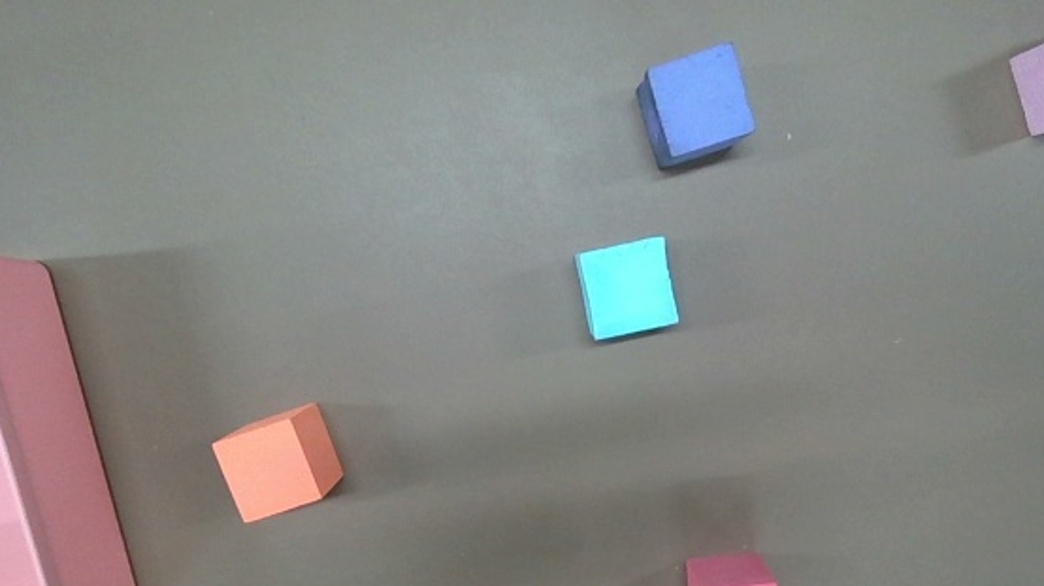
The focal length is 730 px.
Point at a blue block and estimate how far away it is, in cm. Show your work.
Position in the image: (694, 108)
Edge pixels: (680, 59), (712, 154)
Size in pixels = √((712 - 680)² + (154 - 59)²) = 100 px
Physical size ≈ 6.3 cm
Depth = focal length × physical size / size in pixels = 730 × 6.3 / 100 = 46.0 cm
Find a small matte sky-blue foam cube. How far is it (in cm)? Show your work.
Position in the image: (624, 277)
Edge pixels: (619, 245), (637, 332)
Size in pixels = √((637 - 619)² + (332 - 245)²) = 89 px
Physical size ≈ 6.0 cm
Depth = focal length × physical size / size in pixels = 730 × 6.0 / 89 = 49.2 cm
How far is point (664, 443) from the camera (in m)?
0.584
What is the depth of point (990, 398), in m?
0.582
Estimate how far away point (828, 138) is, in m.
0.541
